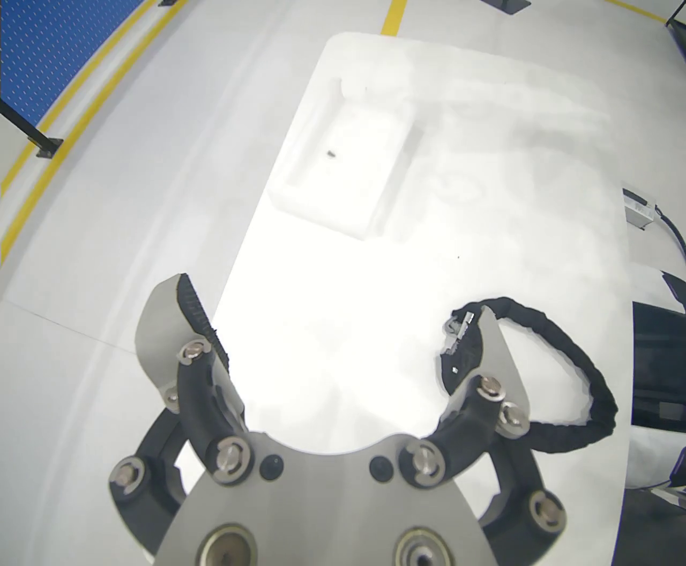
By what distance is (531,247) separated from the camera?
378 mm

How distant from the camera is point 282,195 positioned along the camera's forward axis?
14.93 inches

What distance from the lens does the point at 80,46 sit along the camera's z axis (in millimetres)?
1333

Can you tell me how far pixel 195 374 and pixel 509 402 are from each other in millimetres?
99

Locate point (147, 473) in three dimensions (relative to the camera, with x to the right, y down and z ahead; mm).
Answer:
(-49, 50, 65)

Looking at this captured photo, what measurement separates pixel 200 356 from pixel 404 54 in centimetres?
68.9

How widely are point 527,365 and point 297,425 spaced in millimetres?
314

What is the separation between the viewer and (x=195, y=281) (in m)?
1.038

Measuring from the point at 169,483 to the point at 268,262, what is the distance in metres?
0.340

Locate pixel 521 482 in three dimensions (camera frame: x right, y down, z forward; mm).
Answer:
(53, 53, 66)

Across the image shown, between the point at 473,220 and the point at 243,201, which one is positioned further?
the point at 243,201

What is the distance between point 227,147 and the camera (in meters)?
1.253

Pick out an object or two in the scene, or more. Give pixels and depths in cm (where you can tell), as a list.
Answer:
- lock (542,363): 33.1 cm
- cable (672,226)

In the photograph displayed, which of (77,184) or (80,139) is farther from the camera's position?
(80,139)

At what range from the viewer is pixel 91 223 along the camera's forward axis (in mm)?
1162

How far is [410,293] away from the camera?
0.368 metres

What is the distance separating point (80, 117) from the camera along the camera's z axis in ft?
4.613

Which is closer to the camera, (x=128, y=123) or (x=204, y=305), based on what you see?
(x=204, y=305)
